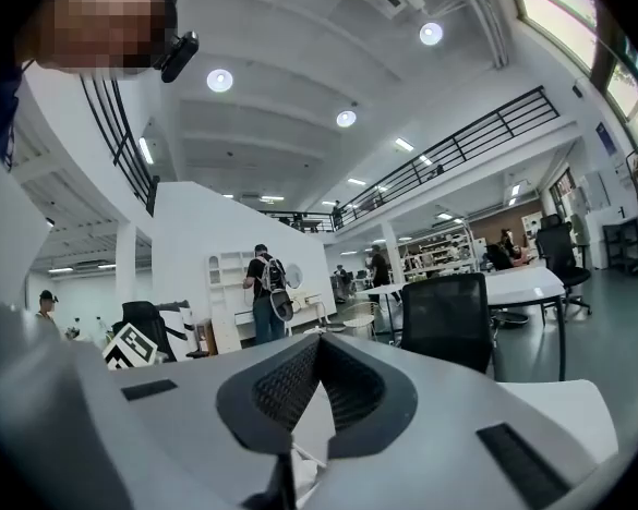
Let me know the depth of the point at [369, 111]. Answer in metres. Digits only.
4.30
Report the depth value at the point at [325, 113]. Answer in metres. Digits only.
4.51
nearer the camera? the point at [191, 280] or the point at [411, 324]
point at [411, 324]
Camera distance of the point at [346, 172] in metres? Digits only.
6.56
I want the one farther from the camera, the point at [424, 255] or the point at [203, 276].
point at [424, 255]
